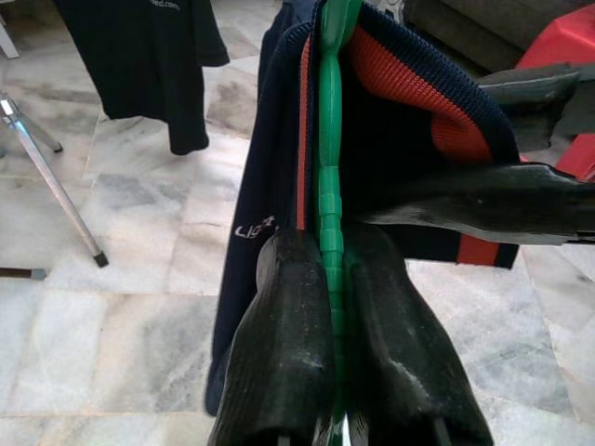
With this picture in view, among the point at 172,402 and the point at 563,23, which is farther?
the point at 563,23

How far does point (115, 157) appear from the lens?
1.077 m

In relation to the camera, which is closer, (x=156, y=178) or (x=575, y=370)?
(x=575, y=370)

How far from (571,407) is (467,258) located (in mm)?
908

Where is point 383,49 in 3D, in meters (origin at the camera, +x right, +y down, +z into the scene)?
(0.018, -0.039, 0.083)

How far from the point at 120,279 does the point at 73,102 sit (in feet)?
2.276

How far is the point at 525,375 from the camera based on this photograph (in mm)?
815

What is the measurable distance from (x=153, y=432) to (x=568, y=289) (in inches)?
40.25

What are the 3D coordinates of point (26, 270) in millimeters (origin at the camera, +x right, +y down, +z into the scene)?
(-600, 106, 810)

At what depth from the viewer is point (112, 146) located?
1100mm

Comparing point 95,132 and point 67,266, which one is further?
point 95,132

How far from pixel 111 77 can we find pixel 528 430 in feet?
3.926

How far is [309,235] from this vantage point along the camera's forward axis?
81 millimetres

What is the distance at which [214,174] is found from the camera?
42.14 inches

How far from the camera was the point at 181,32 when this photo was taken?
2.339 ft

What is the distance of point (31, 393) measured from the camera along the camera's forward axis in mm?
711

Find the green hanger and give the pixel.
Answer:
[326,185]

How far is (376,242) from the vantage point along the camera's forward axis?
0.077 m
